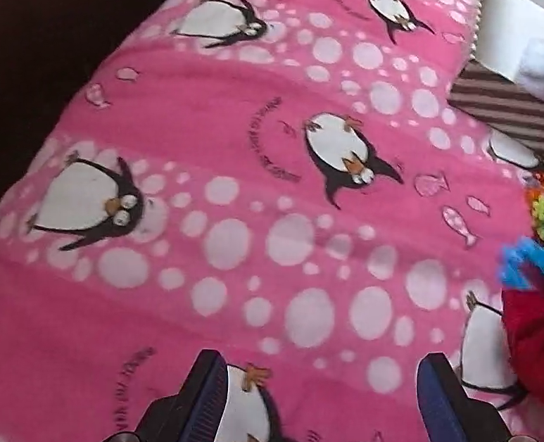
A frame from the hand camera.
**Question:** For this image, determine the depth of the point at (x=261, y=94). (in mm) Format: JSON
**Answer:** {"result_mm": 215}

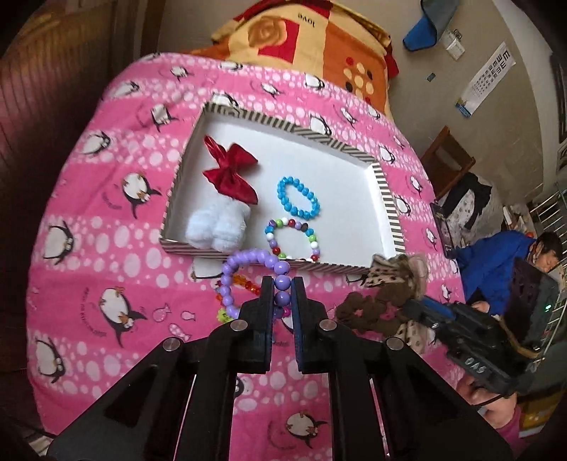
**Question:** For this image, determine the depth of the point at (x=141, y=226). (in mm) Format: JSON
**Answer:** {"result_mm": 202}

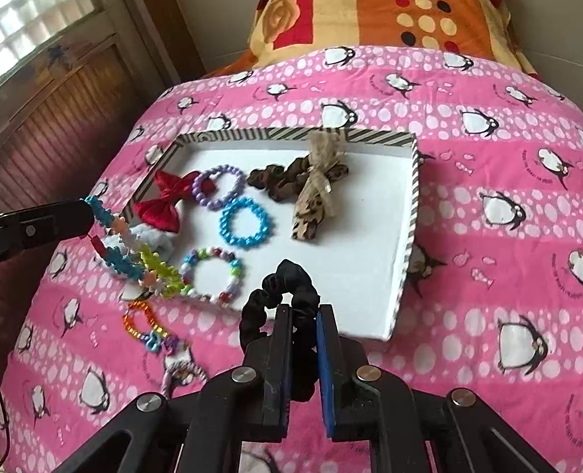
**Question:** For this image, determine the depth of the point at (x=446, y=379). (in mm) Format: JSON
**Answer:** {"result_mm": 193}

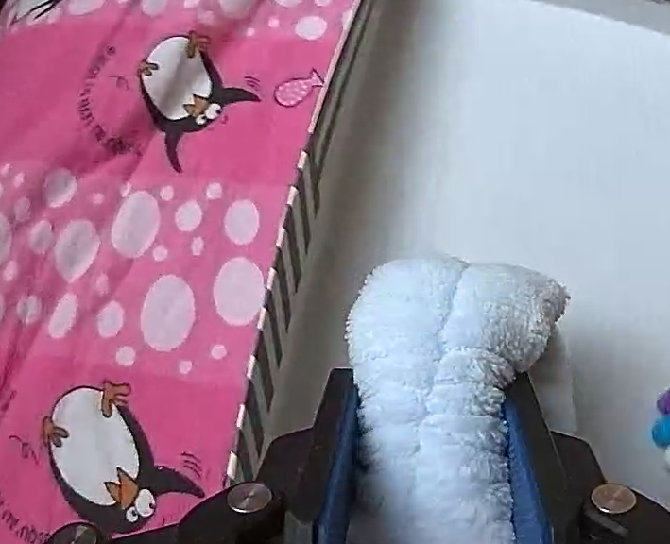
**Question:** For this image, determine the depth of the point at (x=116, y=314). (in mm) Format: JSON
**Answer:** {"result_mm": 181}

